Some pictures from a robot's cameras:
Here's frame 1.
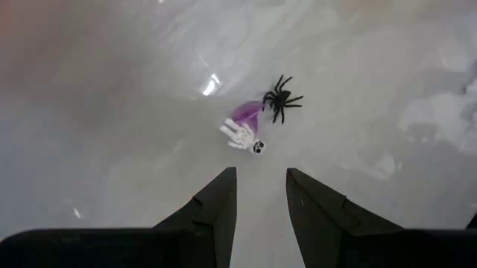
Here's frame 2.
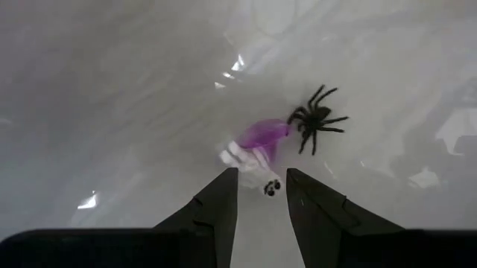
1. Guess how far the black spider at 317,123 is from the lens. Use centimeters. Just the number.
12.0
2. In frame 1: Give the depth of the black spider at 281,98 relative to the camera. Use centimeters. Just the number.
17.5
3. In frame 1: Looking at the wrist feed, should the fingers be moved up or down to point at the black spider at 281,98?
up
